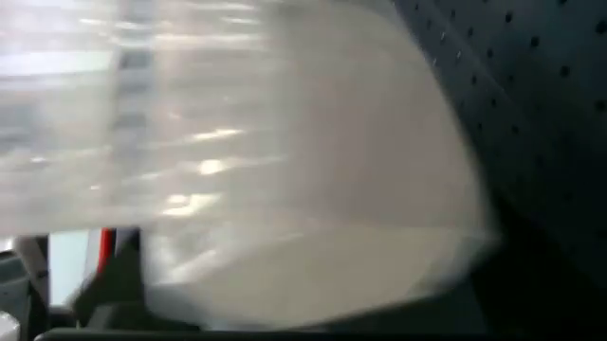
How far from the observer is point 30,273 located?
397 millimetres

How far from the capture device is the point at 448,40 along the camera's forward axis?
27.4 centimetres

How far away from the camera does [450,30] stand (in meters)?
0.27
